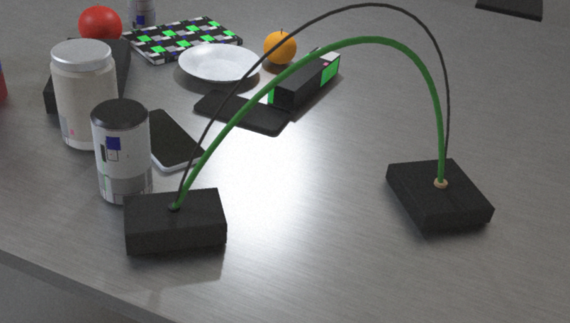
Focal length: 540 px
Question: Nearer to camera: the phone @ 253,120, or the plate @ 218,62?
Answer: The phone

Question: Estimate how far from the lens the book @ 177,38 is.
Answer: 107.0 cm

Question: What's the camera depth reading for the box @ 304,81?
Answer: 91.9 cm

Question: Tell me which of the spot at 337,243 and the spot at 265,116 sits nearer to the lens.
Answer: The spot at 337,243

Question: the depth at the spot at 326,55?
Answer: 100.9 cm

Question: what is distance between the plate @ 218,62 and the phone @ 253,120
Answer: 21.3 cm

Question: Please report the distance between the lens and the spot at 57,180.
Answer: 71.1 cm

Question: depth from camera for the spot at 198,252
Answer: 63.2 cm

